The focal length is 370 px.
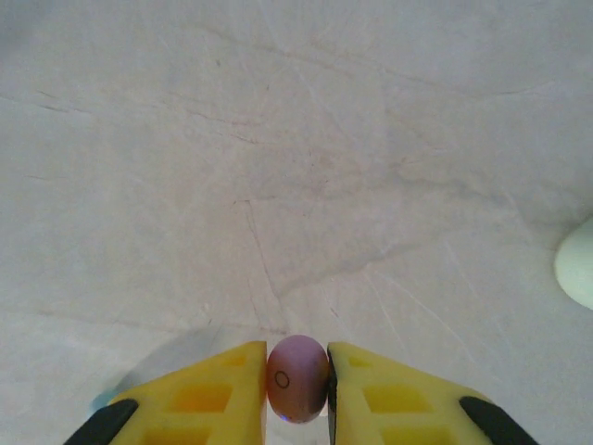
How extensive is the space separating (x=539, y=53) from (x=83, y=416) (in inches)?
9.67

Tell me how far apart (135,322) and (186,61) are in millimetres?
106

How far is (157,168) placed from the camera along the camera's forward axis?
0.470ft

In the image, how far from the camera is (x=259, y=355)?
0.265ft

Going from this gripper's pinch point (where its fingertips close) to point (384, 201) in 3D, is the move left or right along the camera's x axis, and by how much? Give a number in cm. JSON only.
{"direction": "right", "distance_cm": 3.8}

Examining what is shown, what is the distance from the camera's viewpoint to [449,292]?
161 mm

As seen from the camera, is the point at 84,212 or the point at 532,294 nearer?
the point at 84,212

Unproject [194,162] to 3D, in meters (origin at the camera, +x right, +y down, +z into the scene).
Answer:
(-0.039, -0.024, 0.144)

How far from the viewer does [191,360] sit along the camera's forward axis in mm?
153

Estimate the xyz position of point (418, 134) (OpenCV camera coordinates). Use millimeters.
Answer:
(53, -37, 151)

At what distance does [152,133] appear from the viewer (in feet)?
0.464

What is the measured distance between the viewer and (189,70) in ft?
0.460

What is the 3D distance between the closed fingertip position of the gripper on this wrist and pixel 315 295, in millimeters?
63

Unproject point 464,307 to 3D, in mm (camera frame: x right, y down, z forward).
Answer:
(77, 37, 162)

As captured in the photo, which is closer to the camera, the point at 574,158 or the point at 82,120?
the point at 82,120

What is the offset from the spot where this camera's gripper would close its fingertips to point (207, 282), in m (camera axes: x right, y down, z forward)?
(-0.037, -0.011, 0.057)

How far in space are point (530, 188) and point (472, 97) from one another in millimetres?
48

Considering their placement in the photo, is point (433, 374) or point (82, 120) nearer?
point (82, 120)

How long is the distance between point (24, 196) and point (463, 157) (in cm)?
17.8

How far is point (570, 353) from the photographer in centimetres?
17.0

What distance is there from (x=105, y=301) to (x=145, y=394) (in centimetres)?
9.6

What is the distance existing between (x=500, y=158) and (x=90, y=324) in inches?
7.33

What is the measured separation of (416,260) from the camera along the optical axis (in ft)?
0.517

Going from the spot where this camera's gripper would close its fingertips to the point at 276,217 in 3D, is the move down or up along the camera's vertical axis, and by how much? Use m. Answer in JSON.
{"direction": "up", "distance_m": 0.038}

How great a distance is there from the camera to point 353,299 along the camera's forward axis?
0.515ft
